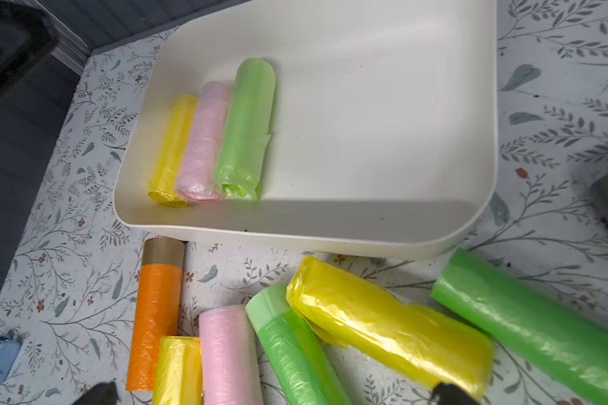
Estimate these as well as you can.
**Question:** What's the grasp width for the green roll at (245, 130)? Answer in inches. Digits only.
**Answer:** 2.0

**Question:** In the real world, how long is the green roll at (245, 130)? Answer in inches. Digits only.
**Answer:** 6.0

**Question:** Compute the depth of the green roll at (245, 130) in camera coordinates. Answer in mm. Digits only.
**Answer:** 345

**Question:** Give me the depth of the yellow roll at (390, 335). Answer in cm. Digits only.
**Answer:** 22.7

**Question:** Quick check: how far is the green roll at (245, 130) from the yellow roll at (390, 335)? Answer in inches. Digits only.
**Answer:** 9.1

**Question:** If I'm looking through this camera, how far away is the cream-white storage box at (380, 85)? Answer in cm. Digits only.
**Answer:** 34.3

